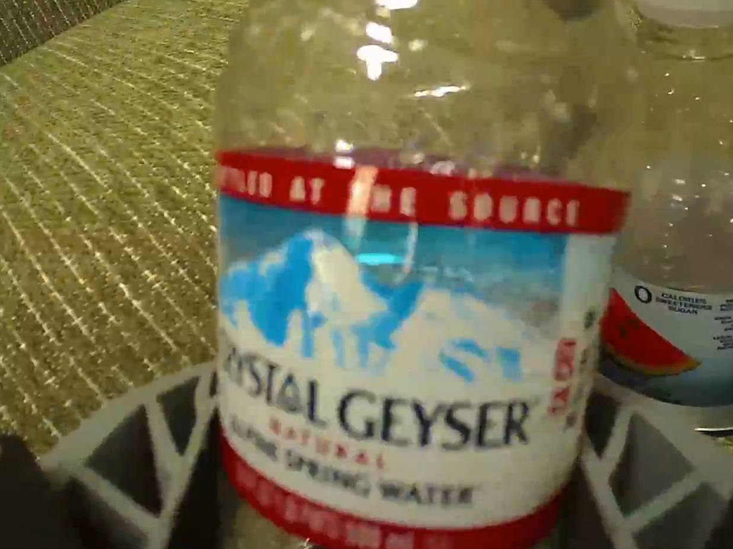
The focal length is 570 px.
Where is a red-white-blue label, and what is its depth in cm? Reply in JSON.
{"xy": [411, 319], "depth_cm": 6.9}
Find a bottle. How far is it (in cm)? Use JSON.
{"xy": [426, 107], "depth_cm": 7.7}
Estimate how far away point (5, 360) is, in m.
0.147
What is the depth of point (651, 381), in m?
0.185
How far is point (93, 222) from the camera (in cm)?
17.2
